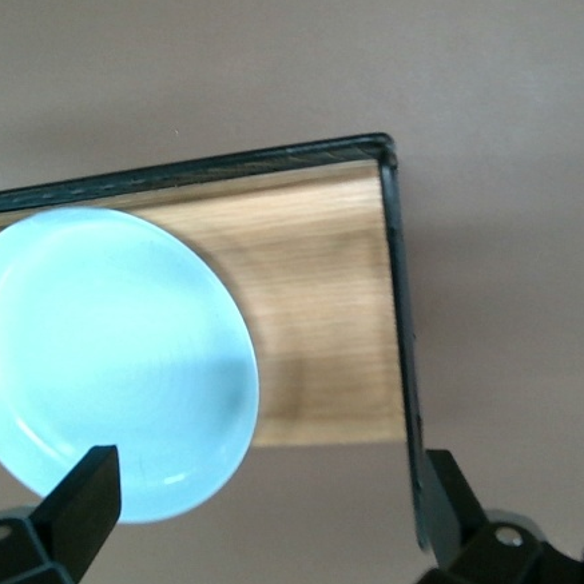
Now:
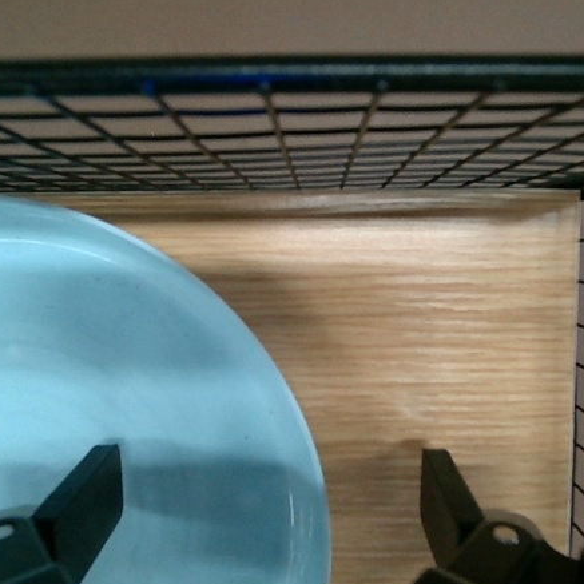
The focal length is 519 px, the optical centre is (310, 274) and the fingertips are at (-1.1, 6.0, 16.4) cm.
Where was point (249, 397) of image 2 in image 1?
[214, 304]
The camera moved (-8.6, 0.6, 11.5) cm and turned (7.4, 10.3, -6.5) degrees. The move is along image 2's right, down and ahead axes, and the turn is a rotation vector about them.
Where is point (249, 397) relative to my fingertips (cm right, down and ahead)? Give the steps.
Same point in image 1: (214, 304)
Lens distortion: small
Corrected for the turn = (214, 304) rotated by (-7.4, -10.3, 6.5) degrees = (104, 358)
Disparity in x = 104 - 249 = -145 px
Pixels from centre = 104 - 310 = -206 px
Depth = (focal length × move right - pixels from centre × move ahead) / disparity = (519 × (-8.6) - (-206) × 11.5) / (-145) = (-4463.4 - (-2369)) / (-145) = -2094.4 / (-145) = 14.4 cm
Right of the camera = (x - centre x) × depth / focal length = (249 - 310) × 14.4 / 519 = -1.7 cm
Down from the camera = (y - centre y) × depth / focal length = (397 - 274) × 14.4 / 519 = 3.4 cm
From the fingertips = (right, down, depth) - fingertips = (-1.7, 3.4, 14.4) - (-1.1, 6.0, 16.4) = (-0.6, -2.6, -2.0) cm
Would closing now pinch that exact spot? no
